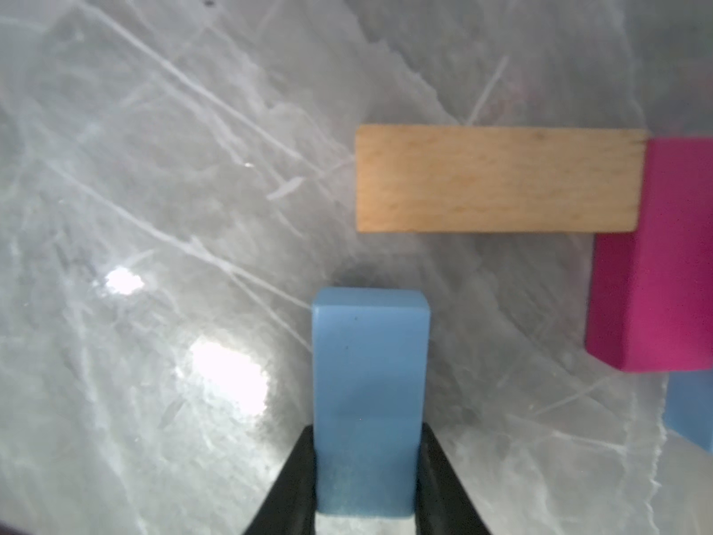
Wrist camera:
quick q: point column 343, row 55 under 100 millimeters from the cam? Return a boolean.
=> True
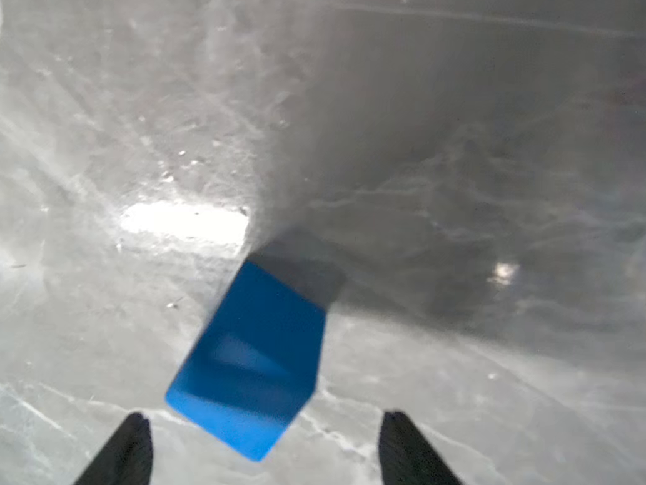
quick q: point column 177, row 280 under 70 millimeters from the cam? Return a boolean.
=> False
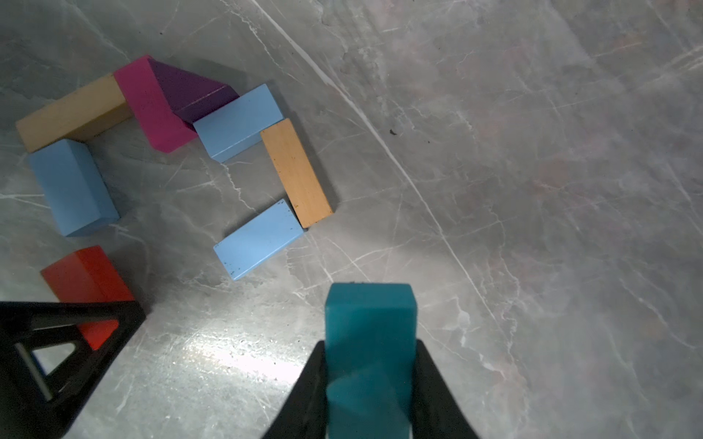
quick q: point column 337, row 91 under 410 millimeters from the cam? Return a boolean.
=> True
